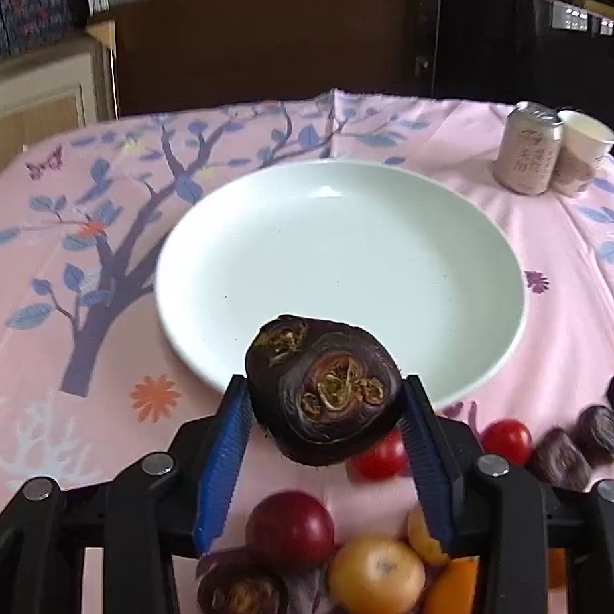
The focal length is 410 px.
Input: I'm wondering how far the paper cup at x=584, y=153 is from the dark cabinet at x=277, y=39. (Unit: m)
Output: 0.854m
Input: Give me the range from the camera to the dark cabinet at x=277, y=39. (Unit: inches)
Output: 36.7in
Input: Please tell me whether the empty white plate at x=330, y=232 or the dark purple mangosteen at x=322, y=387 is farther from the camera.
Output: the empty white plate
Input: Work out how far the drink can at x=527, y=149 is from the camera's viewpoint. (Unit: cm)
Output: 37.2cm
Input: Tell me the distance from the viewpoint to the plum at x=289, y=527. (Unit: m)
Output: 0.155m
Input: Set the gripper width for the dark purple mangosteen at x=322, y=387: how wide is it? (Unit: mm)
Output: 42mm
